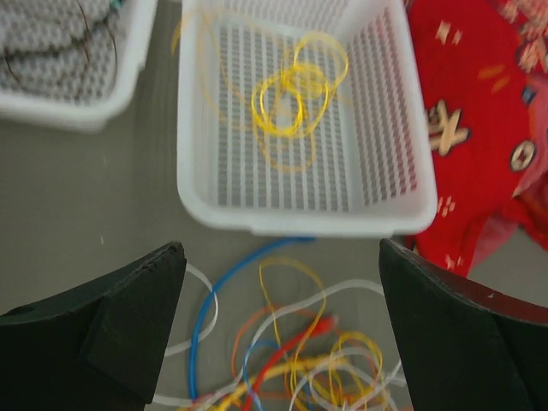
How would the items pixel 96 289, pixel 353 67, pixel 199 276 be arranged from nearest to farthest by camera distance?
1. pixel 96 289
2. pixel 199 276
3. pixel 353 67

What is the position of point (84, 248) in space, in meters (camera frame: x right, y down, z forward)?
(-0.192, 0.042, 0.329)

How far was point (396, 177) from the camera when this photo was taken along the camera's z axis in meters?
0.390

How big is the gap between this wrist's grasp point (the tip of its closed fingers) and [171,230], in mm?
241

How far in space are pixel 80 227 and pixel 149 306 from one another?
272 mm

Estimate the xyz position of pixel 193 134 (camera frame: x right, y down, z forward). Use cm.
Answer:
(-7.4, -6.3, 29.1)

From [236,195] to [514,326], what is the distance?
0.343m

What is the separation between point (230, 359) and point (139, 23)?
1.101 feet

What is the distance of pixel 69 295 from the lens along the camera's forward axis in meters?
0.086

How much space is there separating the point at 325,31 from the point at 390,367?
46.3 centimetres

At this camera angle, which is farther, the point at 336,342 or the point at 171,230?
the point at 336,342

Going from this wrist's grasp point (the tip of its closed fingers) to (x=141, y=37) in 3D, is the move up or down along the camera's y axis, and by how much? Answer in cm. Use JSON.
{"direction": "up", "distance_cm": 17.0}

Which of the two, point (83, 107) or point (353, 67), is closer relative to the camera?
point (83, 107)

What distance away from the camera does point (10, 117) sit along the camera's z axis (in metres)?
0.337

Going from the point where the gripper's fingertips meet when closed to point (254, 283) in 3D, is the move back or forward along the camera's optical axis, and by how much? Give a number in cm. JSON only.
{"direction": "forward", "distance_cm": 22.4}

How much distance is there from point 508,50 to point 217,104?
1.171ft

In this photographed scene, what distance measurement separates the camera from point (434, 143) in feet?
1.349

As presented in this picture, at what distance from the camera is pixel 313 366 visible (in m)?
0.361

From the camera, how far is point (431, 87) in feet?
1.422

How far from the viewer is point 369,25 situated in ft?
1.489

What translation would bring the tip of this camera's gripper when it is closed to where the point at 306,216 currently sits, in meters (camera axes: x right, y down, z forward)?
(0.025, -0.010, 0.156)

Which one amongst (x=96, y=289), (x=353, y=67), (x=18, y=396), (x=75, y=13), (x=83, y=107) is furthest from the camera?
(x=353, y=67)

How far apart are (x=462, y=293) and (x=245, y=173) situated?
1.089 feet

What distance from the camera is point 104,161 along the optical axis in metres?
0.357

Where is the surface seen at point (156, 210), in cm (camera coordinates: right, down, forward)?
(-13.2, 0.5, 36.1)

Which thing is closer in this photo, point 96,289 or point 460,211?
point 96,289

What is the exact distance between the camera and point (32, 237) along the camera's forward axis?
0.317 m
